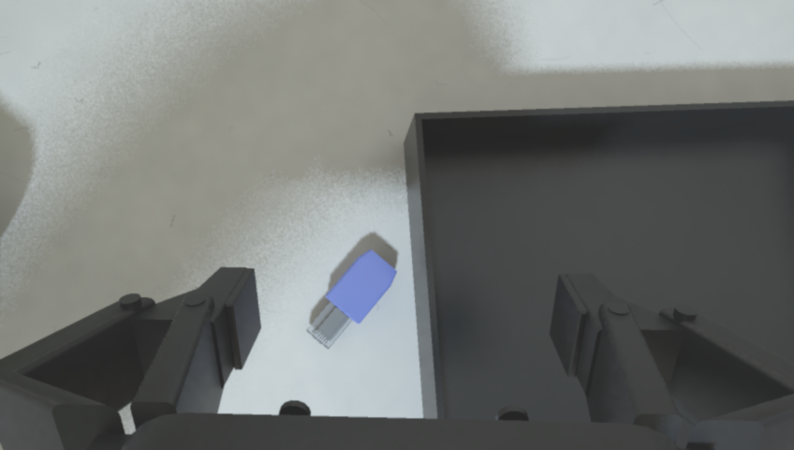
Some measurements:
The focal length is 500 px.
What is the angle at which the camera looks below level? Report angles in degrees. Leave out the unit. 81
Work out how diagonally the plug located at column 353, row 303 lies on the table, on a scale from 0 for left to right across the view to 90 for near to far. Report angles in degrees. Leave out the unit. 50
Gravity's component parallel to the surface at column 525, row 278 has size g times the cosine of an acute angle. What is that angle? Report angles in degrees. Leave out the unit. 90
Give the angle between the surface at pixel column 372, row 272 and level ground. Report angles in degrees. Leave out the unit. 3
